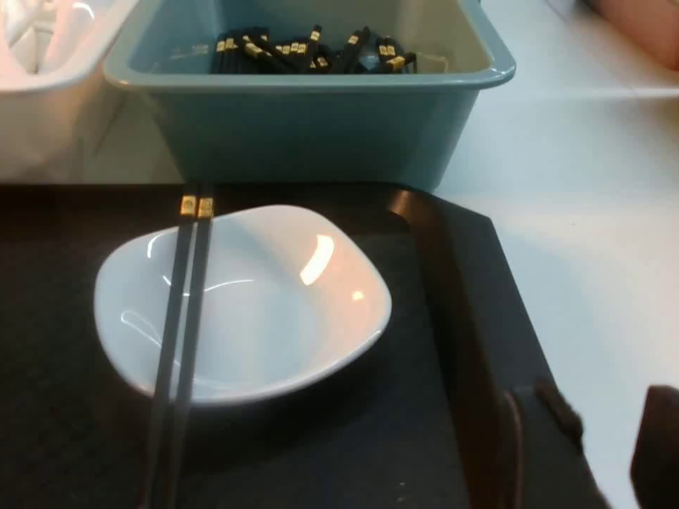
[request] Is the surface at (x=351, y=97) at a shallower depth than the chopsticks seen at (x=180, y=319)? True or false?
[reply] False
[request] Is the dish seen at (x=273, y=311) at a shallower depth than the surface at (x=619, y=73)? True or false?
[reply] True
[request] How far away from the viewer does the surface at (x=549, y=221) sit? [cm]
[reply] It's 40.4 centimetres away.
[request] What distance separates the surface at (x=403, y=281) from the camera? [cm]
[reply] 34.8 centimetres from the camera.
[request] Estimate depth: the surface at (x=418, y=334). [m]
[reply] Roughly 0.315 metres from the viewpoint.
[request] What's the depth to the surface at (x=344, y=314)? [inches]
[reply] That's 11.9 inches.
